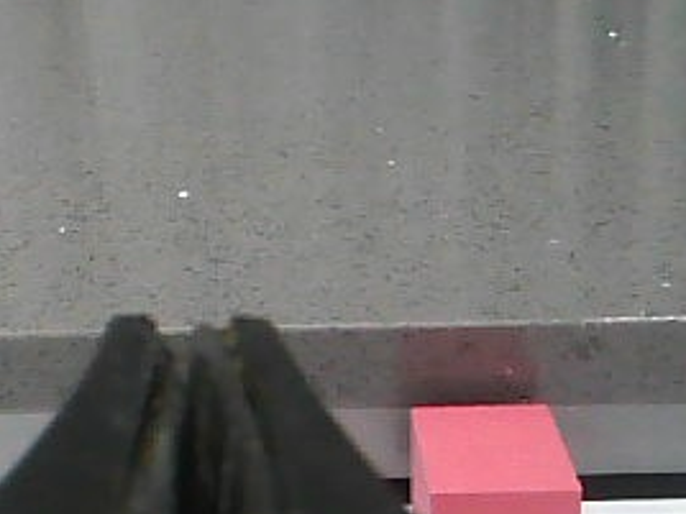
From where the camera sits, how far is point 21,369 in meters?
0.57

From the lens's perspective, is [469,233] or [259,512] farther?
[469,233]

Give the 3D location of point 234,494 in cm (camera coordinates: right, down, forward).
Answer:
(-0.8, 1.8, 9.8)

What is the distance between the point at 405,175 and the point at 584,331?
0.19 meters

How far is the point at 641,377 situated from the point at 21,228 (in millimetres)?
319

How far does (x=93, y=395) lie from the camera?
105mm

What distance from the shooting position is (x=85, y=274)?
0.61m

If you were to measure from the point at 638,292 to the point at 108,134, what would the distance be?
357 millimetres

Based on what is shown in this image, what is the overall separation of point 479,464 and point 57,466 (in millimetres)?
456

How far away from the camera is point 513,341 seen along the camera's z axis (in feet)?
1.88

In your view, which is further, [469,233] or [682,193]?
[682,193]

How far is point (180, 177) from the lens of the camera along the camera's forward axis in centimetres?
72.5

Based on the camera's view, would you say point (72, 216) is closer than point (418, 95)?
Yes

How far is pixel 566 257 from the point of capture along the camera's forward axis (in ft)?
2.06

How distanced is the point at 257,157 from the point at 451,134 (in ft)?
0.41

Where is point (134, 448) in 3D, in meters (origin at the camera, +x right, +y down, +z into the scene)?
(-0.016, 0.014, 0.094)

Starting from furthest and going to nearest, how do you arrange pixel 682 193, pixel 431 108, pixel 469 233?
1. pixel 431 108
2. pixel 682 193
3. pixel 469 233

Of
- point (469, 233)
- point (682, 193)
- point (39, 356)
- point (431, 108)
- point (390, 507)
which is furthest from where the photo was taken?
point (431, 108)

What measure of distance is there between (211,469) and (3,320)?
0.48 metres

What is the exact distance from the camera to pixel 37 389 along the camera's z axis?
0.57m

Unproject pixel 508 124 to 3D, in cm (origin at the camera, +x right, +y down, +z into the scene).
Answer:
(10.4, -8.4, 80.4)

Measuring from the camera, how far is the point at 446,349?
57.4cm

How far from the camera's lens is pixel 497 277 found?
0.61m
